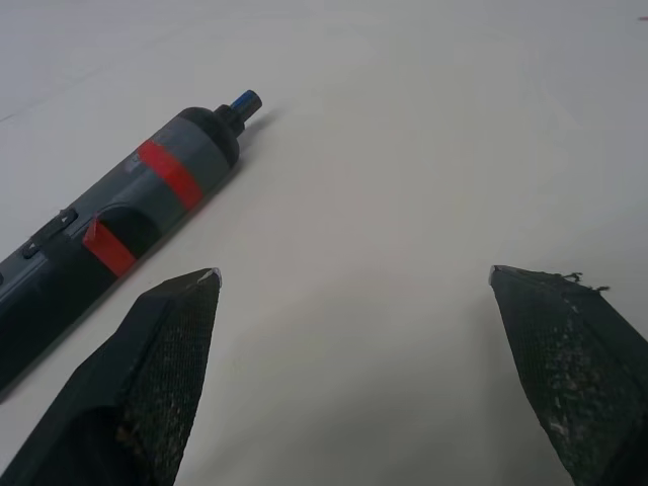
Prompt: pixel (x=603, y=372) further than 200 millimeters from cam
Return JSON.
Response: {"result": false}

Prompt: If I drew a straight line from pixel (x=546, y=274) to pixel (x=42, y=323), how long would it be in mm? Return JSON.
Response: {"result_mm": 168}

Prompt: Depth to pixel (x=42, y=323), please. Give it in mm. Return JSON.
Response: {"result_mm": 149}

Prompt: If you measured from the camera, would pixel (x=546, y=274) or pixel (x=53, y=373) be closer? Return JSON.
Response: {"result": "pixel (x=546, y=274)"}

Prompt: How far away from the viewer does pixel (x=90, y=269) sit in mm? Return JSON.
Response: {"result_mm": 155}

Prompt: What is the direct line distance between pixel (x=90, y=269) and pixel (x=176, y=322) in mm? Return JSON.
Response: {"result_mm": 104}

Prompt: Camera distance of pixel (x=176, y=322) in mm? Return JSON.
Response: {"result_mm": 73}

